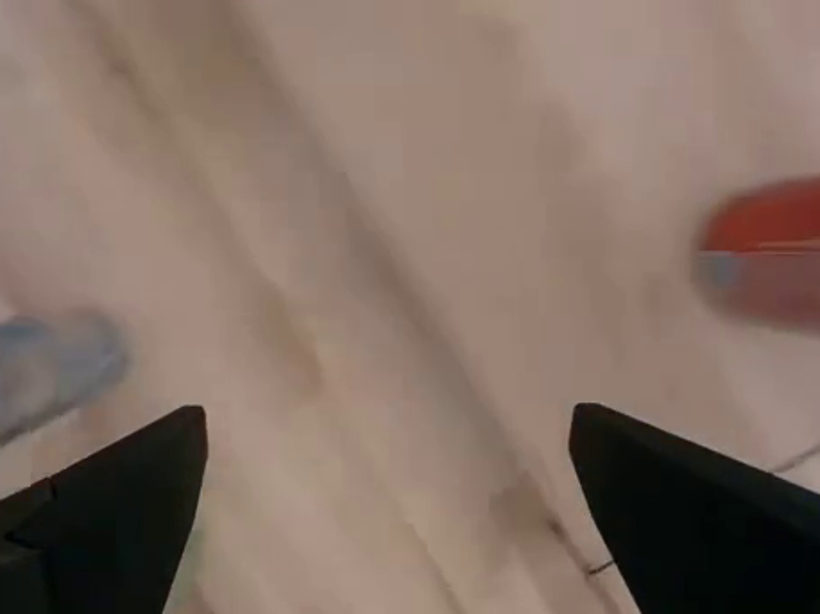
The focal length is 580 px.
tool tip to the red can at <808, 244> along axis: 0.109 m
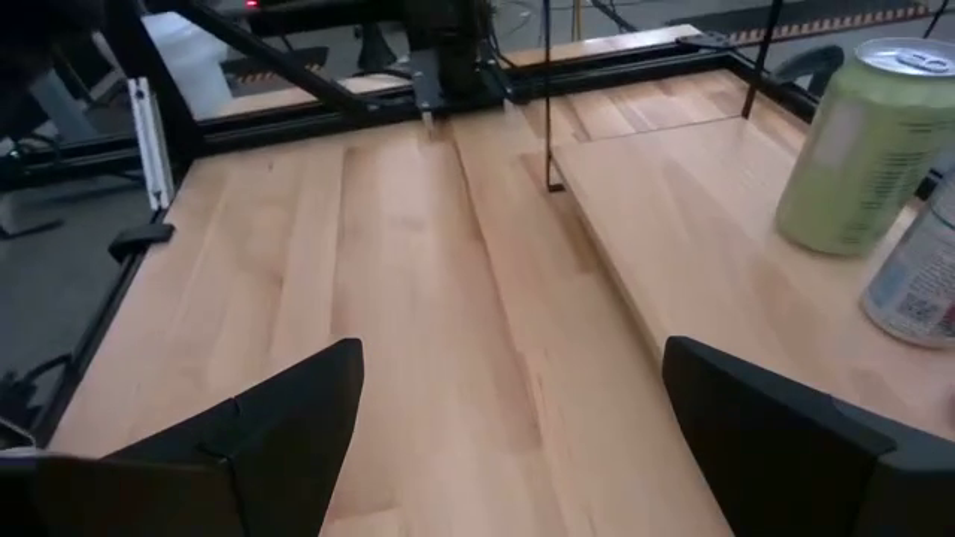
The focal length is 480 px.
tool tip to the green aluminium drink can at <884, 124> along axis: 0.180 m
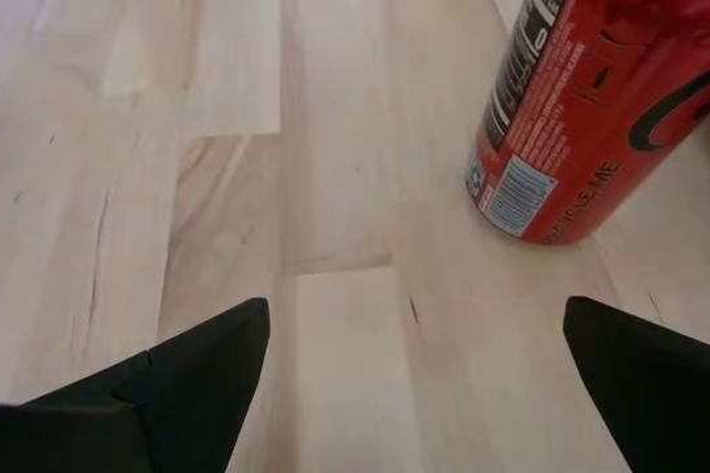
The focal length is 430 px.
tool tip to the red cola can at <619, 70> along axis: 0.025 m
